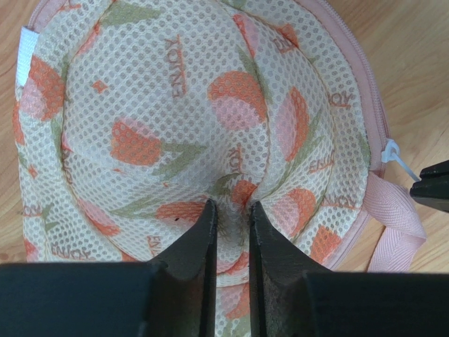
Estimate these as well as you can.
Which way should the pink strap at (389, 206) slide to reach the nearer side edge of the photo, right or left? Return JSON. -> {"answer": "right"}
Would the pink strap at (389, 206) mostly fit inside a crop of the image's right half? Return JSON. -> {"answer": "yes"}
